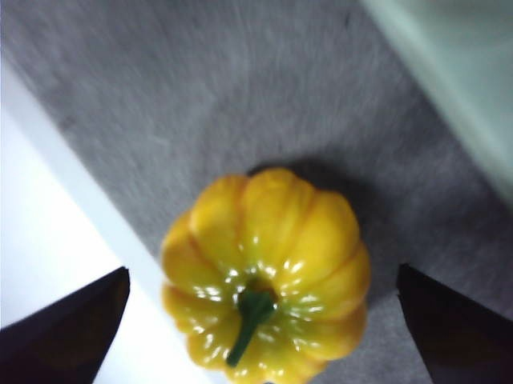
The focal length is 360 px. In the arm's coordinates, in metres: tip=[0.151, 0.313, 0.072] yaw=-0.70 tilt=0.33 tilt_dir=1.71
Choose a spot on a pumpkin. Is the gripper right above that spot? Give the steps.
Pumpkin: pixel (269, 276)
Spot straight below the gripper: (265, 277)
Gap right in the image ≈ 0.002 m
Gap up in the image ≈ 0.003 m
Image right, in the arm's axes = (cos(yaw), sin(yaw)) = (cos(-0.70), sin(-0.70)) = (0.765, -0.644)
Image up, in the arm's axes = (-sin(yaw), cos(yaw)) = (0.644, 0.765)
Move = gap right · image right + gap up · image up = 0.002 · (0.765, -0.644) + 0.003 · (0.644, 0.765) = (0.003, 0.001) m
Goal = tip + move = (0.151, 0.313) + (0.003, 0.001) = (0.154, 0.314) m
Length of the move = √(0.003² + 0.001²) = 0.003 m
Lined up (within 0.02 m)? 0.003 < 0.02, so yes
